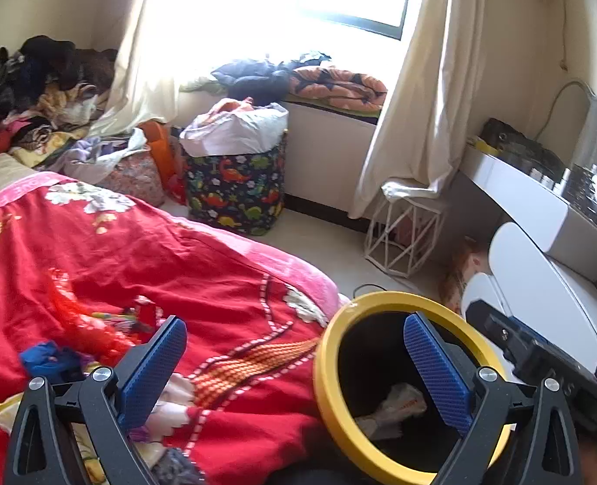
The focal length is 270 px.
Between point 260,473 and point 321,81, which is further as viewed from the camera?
point 321,81

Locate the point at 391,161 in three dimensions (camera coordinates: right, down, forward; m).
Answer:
(0.451, -0.392, 1.201)

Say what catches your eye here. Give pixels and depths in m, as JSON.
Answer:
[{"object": "bed", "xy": [127, 274], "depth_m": 0.283}]

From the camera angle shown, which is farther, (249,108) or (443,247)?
(443,247)

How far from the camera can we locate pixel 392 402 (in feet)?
1.159

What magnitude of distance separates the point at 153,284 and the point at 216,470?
0.759ft

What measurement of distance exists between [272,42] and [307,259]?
1.549m

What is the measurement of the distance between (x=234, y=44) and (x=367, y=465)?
2178 millimetres

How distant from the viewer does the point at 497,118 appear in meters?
1.034

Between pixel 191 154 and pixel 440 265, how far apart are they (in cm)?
143.4

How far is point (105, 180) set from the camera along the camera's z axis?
3.282 ft

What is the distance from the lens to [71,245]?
28.9 centimetres

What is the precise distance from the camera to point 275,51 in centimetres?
148.5

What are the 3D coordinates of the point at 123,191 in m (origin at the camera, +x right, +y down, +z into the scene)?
(-0.869, -0.260, 1.119)

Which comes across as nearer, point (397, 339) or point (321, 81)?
point (397, 339)

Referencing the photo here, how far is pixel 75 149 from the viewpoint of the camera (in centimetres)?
91.2

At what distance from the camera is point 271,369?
0.244m

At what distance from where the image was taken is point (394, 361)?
0.369 meters
